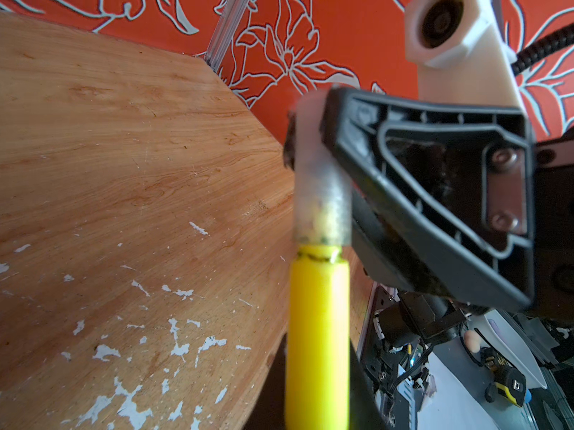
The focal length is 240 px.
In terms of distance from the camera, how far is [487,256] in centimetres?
6.9

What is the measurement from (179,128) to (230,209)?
17.8 cm

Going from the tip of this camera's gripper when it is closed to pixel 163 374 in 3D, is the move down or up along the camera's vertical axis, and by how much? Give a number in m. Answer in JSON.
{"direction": "down", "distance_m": 0.088}

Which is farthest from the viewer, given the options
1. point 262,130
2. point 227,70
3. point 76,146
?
point 227,70

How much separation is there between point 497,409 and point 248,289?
2.081 feet

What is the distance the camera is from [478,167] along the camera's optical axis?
8.0 cm

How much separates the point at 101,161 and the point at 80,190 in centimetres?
5.1

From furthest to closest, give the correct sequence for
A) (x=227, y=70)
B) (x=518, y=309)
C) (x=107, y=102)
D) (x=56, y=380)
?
(x=227, y=70) > (x=107, y=102) > (x=56, y=380) > (x=518, y=309)

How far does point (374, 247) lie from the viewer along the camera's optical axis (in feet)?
0.275

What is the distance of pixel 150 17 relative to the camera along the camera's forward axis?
1.824 ft

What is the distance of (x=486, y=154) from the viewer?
80mm

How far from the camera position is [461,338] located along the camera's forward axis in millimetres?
610

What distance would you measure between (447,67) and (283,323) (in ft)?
1.045

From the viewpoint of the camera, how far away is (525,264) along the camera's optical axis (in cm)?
7.0

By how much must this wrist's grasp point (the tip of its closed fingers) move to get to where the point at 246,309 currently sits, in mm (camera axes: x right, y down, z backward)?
(-59, 65, -225)

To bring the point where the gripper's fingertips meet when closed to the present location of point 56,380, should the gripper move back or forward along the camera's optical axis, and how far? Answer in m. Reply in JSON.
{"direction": "forward", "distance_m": 0.107}

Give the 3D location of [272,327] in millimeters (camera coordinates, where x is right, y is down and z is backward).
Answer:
(-17, 138, -325)

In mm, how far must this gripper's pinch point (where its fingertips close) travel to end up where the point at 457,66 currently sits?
138

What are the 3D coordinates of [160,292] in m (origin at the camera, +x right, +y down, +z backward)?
(-0.133, 0.077, -0.276)

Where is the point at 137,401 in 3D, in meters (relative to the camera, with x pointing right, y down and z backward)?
(-0.122, 0.144, -0.218)

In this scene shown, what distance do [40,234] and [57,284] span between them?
0.052m

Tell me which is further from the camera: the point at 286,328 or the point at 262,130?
the point at 262,130

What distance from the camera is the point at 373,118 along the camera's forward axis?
0.060 m

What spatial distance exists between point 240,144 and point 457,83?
0.480 metres

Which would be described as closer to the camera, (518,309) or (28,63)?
(518,309)

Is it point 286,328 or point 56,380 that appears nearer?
point 56,380

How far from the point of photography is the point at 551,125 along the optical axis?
17.77 inches
